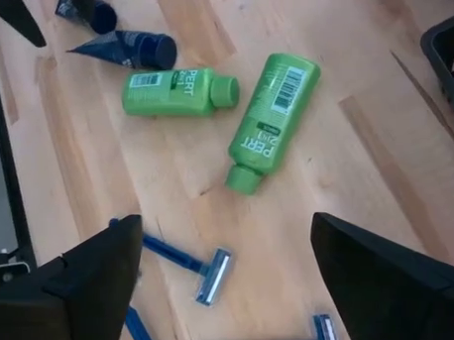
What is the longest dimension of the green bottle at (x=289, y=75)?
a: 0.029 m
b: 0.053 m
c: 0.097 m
c: 0.097 m
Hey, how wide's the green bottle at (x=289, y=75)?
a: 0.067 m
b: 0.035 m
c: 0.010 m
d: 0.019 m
b: 0.035 m
